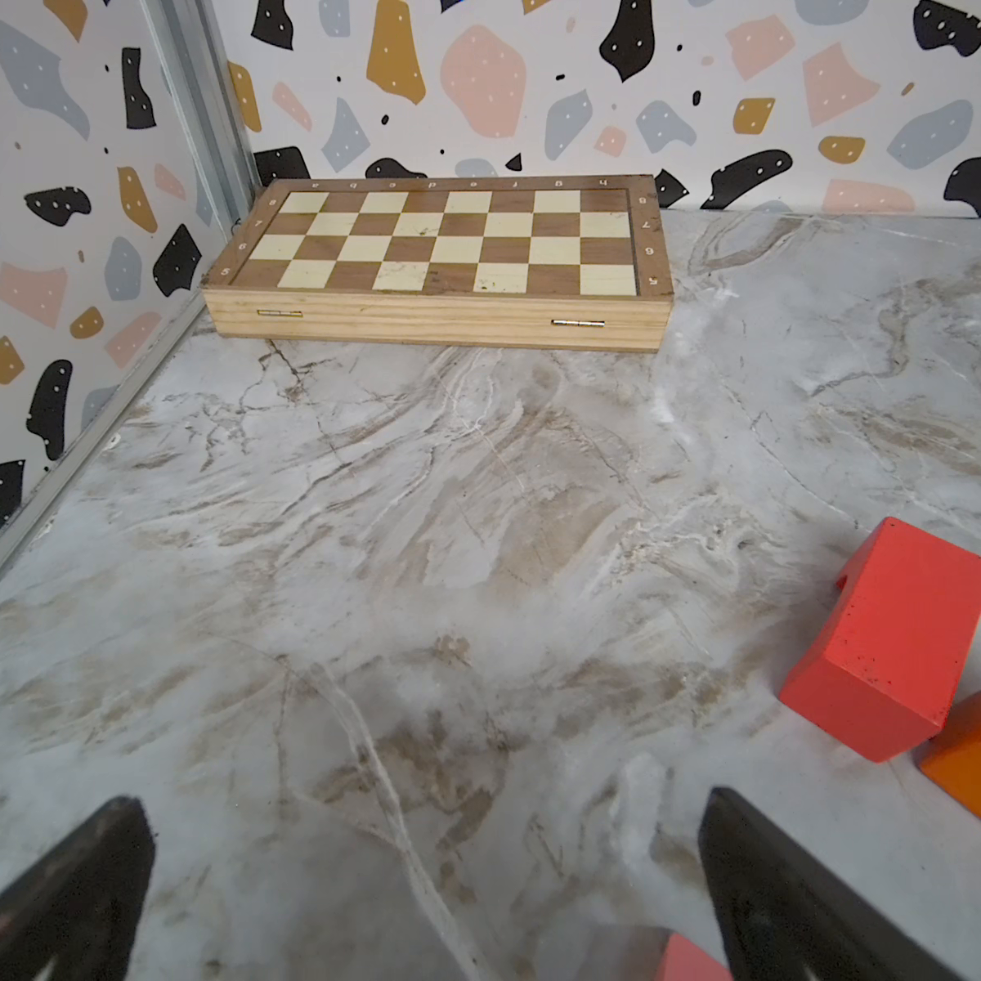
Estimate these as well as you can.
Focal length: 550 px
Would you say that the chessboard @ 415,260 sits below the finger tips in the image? No
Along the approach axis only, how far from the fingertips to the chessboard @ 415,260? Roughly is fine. Roughly 252 mm
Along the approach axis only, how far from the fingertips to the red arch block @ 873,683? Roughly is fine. Roughly 46 mm
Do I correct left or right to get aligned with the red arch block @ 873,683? Right
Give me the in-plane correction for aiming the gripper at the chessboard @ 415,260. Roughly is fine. Left 6 mm, up 65 mm
